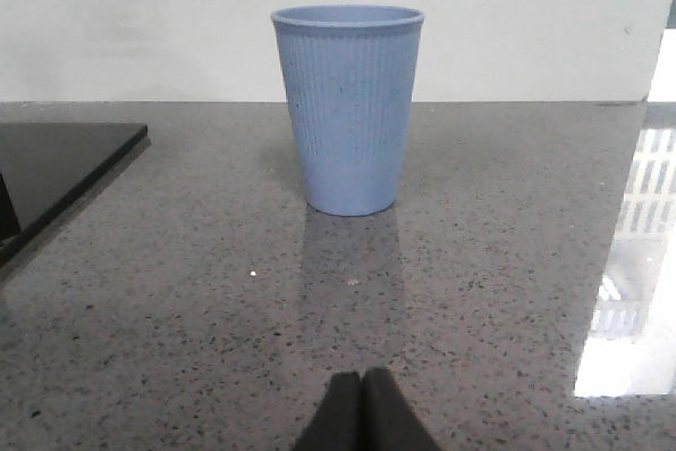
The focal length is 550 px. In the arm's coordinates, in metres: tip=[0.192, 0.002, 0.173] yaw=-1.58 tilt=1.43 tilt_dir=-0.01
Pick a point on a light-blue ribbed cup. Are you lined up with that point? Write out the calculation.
Light-blue ribbed cup: pixel (348, 108)
Going straight down, the gripper lands: below the picture
Error right in the picture ≈ -0.005 m
Error up in the picture ≈ 0.201 m
Picture right, in the arm's axes = (cos(yaw), sin(yaw)) = (cos(-1.58), sin(-1.58)) = (-0.009, -1.000)
Picture up, in the arm's axes = (-sin(yaw), cos(yaw)) = (1.000, -0.009)
Move = error right × picture right + error up × picture up = -0.005 × (-0.009, -1.000) + 0.201 × (1.000, -0.009) = (0.201, 0.003) m
Target = tip + move = (0.192, 0.002) + (0.201, 0.003) = (0.393, 0.005) m
Length of the move = √(0.201² + 0.003²) = 0.201 m
Lined up (within 0.02 m)? 0.201 ≥ 0.02, so no
